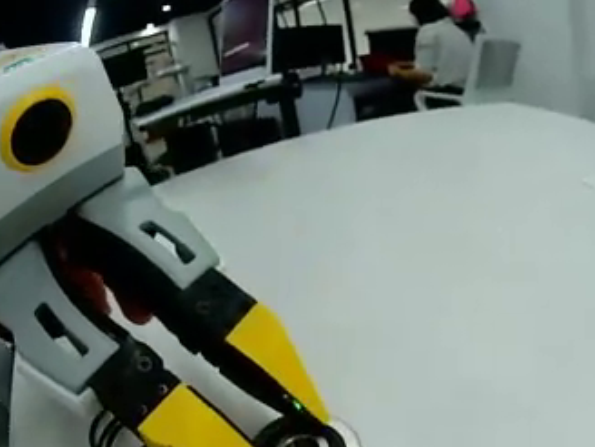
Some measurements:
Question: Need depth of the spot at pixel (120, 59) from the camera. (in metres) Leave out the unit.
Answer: 3.209

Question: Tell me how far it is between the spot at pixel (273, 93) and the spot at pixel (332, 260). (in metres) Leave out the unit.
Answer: 0.524

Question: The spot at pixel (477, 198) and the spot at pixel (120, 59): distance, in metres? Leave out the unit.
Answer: 3.785

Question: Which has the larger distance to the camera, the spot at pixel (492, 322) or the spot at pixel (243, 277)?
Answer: spot at pixel (243, 277)

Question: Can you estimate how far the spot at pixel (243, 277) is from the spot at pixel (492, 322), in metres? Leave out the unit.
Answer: 0.166

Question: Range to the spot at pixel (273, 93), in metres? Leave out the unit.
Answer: 0.707

